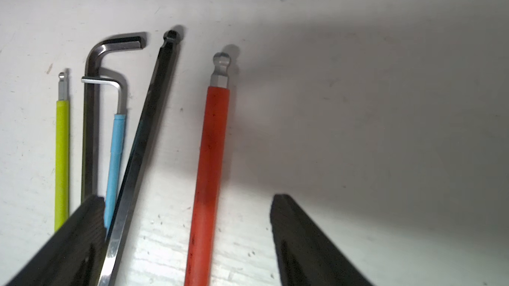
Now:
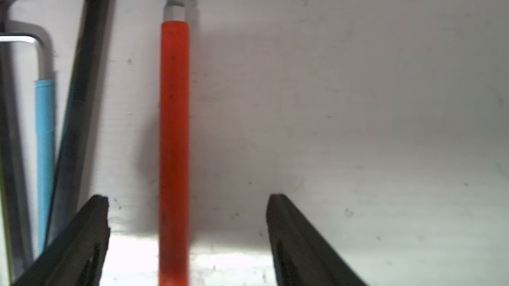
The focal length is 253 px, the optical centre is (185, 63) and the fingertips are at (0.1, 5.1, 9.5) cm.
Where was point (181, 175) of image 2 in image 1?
[210, 208]
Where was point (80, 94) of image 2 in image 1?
[145, 129]
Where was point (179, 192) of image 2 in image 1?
[207, 222]
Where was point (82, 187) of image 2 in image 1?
[138, 201]
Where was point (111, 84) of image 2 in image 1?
[166, 125]
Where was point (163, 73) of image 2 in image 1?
[205, 125]
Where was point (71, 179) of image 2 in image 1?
[131, 194]
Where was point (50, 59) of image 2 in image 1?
[126, 99]
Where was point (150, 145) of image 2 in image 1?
[189, 178]
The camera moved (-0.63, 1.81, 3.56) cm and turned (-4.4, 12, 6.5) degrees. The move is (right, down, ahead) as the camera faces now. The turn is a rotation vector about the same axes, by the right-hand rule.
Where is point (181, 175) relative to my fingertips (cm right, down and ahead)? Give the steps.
In image 1: (210, 208)
Lens distortion: small
With the camera's turn undone = (210, 208) rotated by (4.4, -12, -6.5) degrees = (171, 182)
Shift in x = 171 - 181 = -10 px
Pixels from centre = 171 - 185 = -14 px
Depth = (focal length * move right - pixels from centre * move ahead) / shift = (253 * (-0.63) - (-14) * 3.56) / (-10) = (-159.39 - (-49.84)) / (-10) = -109.55 / (-10) = 11.0 cm
Right of the camera ~ -0.2 cm
Down from the camera ~ 4.5 cm
Offset = (right, down, depth) - fingertips = (-0.2, 4.5, 11.0) - (0.1, 5.1, 9.5) = (-0.3, -0.6, 1.5) cm
If I closed now, would that point be between the fingertips? maybe
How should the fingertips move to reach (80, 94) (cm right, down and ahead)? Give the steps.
In image 1: (145, 129)
Lens distortion: small, but non-square pixels can throw off triangulation
Depth by eye ~ 11.3 cm
Right of the camera = (x - centre x) * depth / focal length = (80 - 185) * 11.3 / 253 = -4.7 cm
Down from the camera = (y - centre y) * depth / focal length = (94 - 63) * 11.3 / 253 = 1.4 cm
Offset = (right, down, depth) - fingertips = (-4.7, 1.4, 11.3) - (0.1, 5.1, 9.5) = (-4.8, -3.7, 1.8) cm
If I closed now, would that point be between the fingertips? no
